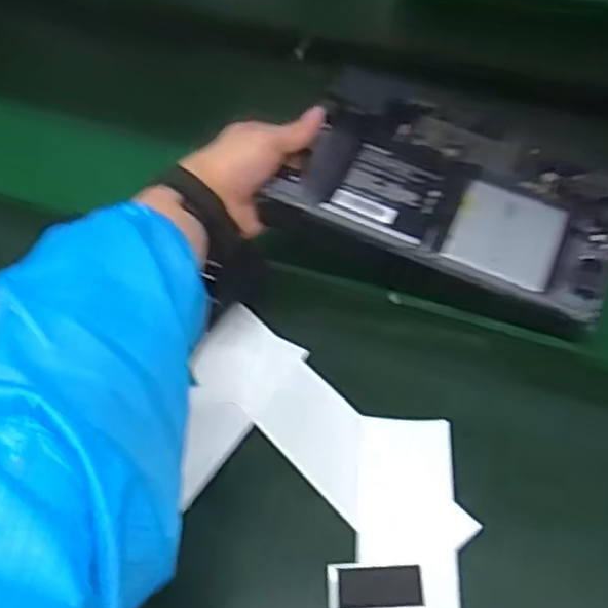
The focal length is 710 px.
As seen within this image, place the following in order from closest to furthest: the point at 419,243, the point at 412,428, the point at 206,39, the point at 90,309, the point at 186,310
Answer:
the point at 90,309 → the point at 186,310 → the point at 412,428 → the point at 419,243 → the point at 206,39

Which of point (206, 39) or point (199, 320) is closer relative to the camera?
point (199, 320)

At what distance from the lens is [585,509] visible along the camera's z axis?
397 millimetres

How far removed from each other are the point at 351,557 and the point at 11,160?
3.470 ft

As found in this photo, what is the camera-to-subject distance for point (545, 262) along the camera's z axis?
0.52 m

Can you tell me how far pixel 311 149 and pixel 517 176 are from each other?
162 millimetres

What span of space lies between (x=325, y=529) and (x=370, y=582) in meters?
0.04

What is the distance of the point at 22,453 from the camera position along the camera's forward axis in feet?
0.83

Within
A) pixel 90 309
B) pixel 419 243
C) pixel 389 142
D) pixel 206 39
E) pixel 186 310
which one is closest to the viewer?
pixel 90 309

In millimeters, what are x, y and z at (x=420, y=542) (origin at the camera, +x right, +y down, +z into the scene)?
(69, 141, 401)

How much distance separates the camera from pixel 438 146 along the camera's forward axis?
57.7cm

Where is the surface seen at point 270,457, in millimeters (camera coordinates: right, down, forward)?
(-21, 100, 449)

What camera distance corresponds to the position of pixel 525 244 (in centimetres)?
52.8

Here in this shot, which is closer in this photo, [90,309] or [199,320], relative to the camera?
[90,309]

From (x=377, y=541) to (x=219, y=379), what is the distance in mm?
157

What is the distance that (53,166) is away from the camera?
48.11 inches

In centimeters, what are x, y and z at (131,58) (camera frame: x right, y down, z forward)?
(-27.4, -38.6, 120.0)

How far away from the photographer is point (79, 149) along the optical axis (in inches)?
48.26

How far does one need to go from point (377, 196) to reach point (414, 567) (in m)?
0.27

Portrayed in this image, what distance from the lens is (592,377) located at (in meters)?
0.46

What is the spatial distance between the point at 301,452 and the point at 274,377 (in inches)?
2.39

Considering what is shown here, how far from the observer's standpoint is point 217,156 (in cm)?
51.4

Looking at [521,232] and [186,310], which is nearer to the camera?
[186,310]
